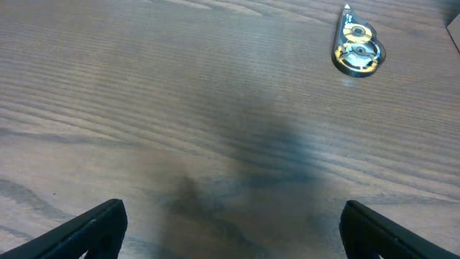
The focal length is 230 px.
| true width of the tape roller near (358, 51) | 6 cm. |
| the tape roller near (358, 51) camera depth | 22 cm. |
